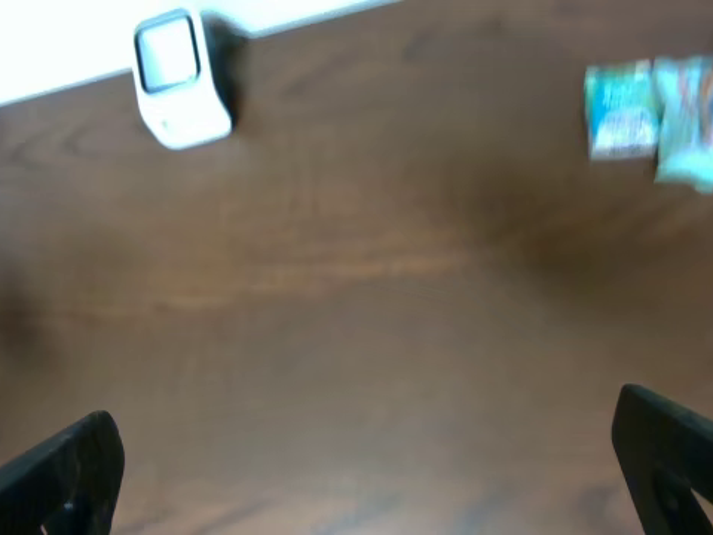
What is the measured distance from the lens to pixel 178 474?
16.83 inches

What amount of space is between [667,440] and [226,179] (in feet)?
1.679

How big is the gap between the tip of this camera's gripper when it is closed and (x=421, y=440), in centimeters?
31.7

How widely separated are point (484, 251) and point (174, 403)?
321 mm

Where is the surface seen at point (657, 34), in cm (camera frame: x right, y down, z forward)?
(29.4, -22.8, 46.8)

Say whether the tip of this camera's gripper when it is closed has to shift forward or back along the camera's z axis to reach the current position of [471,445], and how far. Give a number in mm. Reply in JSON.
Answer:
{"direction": "forward", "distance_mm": 284}

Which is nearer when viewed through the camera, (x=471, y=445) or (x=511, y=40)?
(x=471, y=445)

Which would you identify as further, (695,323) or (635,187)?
(635,187)

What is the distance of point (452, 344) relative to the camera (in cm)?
41.1

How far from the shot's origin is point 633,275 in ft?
1.292

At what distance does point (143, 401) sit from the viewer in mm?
462

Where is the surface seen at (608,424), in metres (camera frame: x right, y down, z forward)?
(0.189, 0.118, 0.361)

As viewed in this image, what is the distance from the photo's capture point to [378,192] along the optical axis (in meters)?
0.481

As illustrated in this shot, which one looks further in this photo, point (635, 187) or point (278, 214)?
point (278, 214)

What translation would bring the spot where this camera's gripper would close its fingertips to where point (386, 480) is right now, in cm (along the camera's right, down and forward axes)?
(2.5, 13.6, 29.0)

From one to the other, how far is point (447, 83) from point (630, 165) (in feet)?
0.647

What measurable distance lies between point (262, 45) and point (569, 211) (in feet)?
1.374

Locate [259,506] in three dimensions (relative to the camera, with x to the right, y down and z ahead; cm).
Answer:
(-8.1, 19.9, 40.1)

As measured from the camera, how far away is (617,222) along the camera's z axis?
413mm

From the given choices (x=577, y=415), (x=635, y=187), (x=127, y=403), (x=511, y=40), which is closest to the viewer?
(x=577, y=415)

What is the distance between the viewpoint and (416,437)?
0.391 metres

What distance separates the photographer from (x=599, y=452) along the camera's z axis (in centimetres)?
35.6

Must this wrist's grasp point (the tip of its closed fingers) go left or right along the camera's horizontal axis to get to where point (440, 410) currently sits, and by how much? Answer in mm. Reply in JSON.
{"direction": "right", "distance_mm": 69}

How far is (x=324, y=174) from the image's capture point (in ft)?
1.653

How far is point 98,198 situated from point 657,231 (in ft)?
1.927

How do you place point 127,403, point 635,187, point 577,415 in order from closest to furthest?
point 577,415
point 635,187
point 127,403

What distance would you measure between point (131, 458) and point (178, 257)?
200mm
